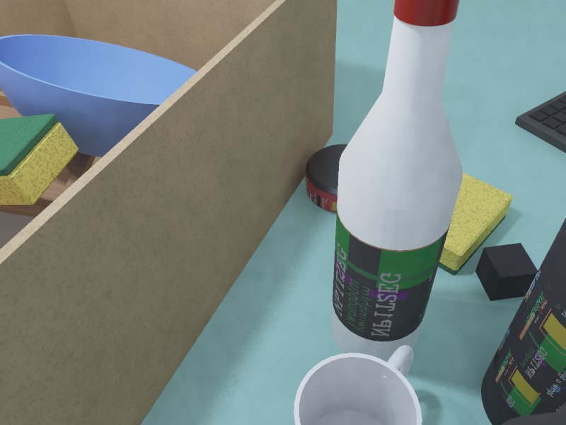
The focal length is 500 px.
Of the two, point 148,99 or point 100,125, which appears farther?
point 148,99

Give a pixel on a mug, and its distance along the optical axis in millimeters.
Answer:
(359, 392), 368 millimeters

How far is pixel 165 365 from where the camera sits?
0.40 meters

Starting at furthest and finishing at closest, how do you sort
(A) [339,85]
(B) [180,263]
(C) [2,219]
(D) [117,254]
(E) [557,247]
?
(A) [339,85] → (C) [2,219] → (B) [180,263] → (D) [117,254] → (E) [557,247]

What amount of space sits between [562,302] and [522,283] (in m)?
0.18

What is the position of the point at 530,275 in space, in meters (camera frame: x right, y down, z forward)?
(0.217, 0.055, 0.440)

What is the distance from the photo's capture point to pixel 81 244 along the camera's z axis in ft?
0.90

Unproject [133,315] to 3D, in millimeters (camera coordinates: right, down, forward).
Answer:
(-101, 70, 341)

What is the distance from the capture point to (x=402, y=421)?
34.2cm

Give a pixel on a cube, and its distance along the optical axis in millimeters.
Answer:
[506,271], 440 millimeters

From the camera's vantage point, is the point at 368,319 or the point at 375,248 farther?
the point at 368,319

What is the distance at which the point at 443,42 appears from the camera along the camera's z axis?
243mm

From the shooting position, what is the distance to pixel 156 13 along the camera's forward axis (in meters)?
0.63

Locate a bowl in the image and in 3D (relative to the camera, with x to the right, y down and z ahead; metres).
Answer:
(89,76), at (-0.192, -0.135, 0.500)

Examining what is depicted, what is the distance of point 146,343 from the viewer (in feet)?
1.21

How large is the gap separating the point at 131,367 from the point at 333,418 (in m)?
0.16

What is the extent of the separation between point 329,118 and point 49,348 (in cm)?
43.1

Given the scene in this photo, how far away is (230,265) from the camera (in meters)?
0.47

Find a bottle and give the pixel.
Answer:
[397,190]

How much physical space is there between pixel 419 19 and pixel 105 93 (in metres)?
0.36

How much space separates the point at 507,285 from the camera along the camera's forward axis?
446mm
